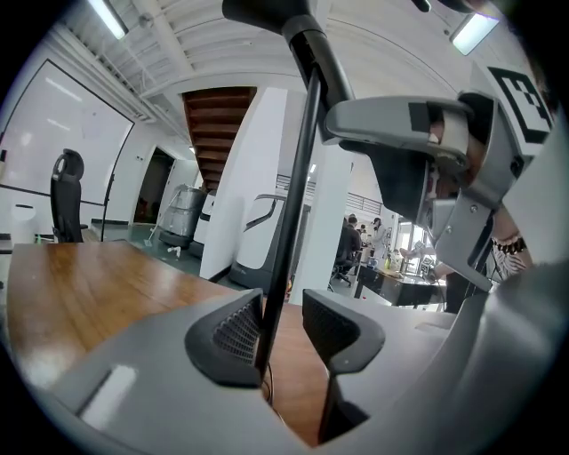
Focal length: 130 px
I'm wondering how far the thin upright stem at (288, 232) is from the spot at (355, 243).
=> Roughly 2.43 m.
Let me know the depth of the thin upright stem at (288, 232).
=> Roughly 0.09 m.
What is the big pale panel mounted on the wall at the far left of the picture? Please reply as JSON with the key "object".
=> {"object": "whiteboard"}
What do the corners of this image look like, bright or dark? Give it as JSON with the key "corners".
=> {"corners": "dark"}
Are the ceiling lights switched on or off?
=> Switched on
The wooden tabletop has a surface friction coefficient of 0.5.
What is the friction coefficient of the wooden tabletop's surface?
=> The wooden tabletop's surface friction coefficient is 0.5.
